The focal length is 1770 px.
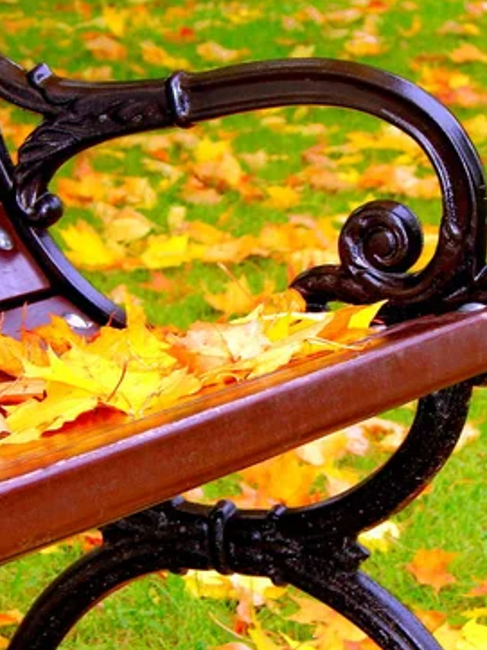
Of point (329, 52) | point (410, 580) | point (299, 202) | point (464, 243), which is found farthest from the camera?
point (329, 52)

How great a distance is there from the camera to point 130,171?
5316 mm

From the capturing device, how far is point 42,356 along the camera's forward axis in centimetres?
183

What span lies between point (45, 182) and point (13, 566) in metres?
0.82

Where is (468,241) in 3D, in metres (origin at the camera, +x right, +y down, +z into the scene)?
(0.23, -0.09, 1.84)

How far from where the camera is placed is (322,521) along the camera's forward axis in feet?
6.42

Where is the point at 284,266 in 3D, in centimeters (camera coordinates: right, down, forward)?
(10, -14, 420)

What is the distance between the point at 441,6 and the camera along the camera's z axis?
8.20 metres

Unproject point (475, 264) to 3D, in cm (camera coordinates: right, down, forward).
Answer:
(24, -6, 185)

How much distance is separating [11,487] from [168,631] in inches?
50.4

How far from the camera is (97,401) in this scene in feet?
5.15

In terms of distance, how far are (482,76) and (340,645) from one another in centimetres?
445

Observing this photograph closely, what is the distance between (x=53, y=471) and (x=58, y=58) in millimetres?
6096

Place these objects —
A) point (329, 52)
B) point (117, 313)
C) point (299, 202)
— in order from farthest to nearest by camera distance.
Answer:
point (329, 52) → point (299, 202) → point (117, 313)

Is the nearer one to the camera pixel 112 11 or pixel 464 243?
pixel 464 243

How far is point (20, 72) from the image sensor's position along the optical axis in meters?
2.13

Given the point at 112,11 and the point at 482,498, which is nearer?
the point at 482,498

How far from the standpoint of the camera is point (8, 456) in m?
1.43

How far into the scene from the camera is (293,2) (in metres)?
8.55

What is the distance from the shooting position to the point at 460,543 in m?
2.78

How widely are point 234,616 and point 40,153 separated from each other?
79 centimetres

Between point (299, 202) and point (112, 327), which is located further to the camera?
point (299, 202)

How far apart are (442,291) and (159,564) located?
47cm
